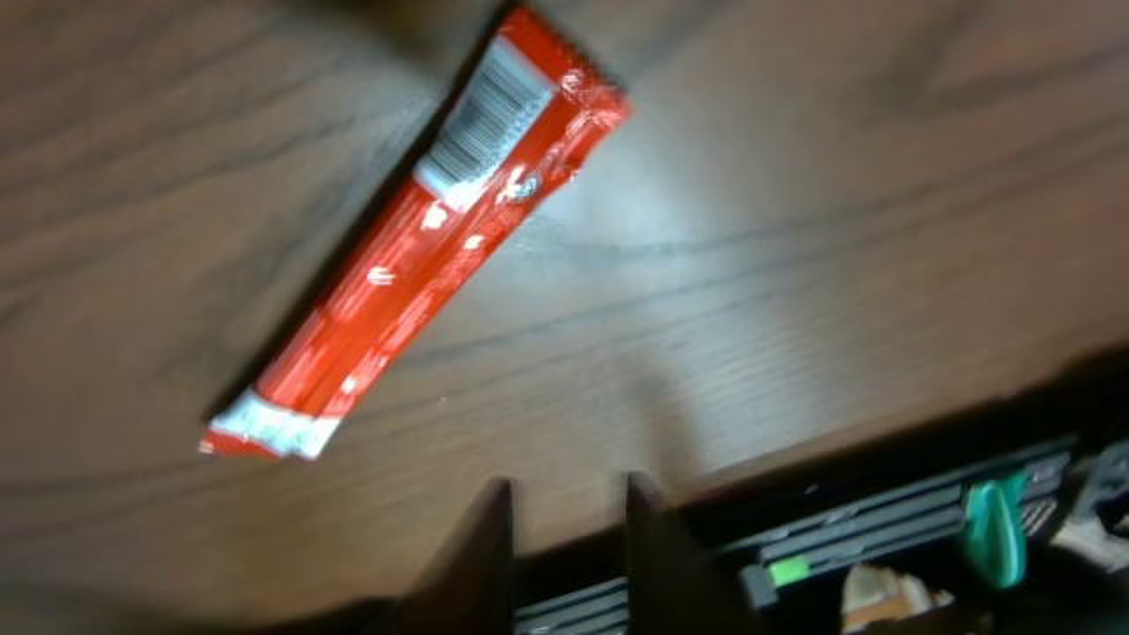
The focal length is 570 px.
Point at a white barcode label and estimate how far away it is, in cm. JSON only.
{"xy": [507, 96], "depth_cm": 11.7}
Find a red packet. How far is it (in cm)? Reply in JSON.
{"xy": [538, 108], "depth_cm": 11.9}
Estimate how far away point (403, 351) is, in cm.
17.0
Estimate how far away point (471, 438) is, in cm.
20.0
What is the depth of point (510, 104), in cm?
11.8
